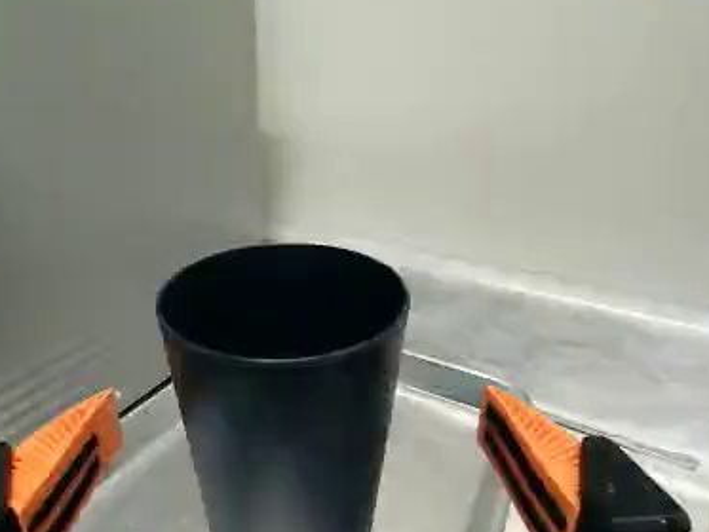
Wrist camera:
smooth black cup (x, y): column 289, row 477
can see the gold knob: NO
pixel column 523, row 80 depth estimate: 33.9 cm
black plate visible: NO
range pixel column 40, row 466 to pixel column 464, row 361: 33.0 cm
